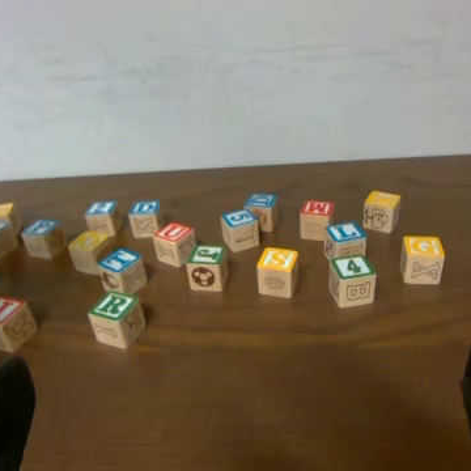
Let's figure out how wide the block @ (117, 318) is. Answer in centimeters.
3.9 centimeters
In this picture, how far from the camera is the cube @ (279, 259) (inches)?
14.3 inches
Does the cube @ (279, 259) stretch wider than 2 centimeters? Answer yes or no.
yes
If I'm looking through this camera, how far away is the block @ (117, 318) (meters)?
0.317 meters
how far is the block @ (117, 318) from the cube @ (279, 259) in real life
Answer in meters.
0.140 meters
